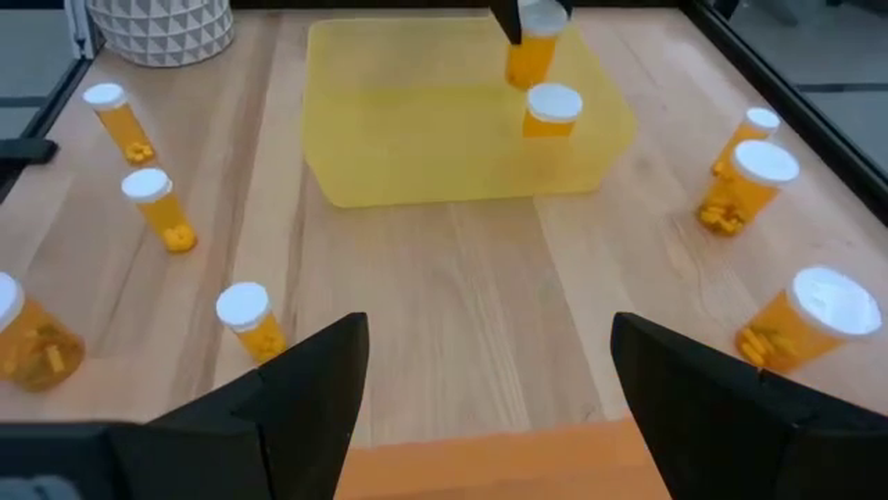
### In a straight line, how far is the small amber medicine bottle seen at (x=244, y=313) from the fingertips?
6.7in

